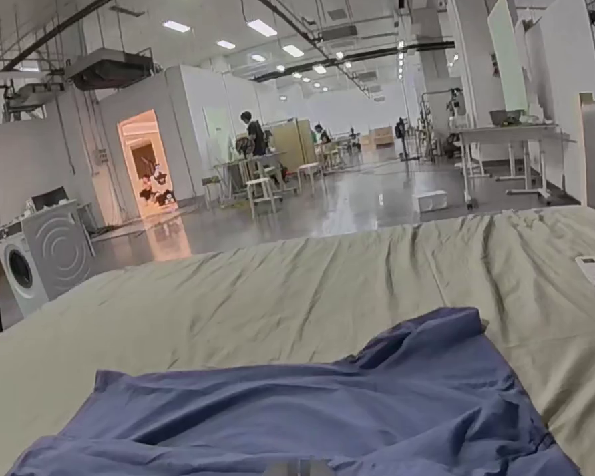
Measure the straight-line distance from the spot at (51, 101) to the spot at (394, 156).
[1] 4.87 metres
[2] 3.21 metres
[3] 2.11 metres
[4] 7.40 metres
4
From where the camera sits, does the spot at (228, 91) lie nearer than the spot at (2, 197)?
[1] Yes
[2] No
2
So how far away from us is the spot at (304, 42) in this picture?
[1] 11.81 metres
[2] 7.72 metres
2
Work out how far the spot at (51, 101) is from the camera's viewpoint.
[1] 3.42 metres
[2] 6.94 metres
2
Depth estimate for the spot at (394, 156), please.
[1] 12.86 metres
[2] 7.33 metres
2
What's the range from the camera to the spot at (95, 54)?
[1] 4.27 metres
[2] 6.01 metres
2
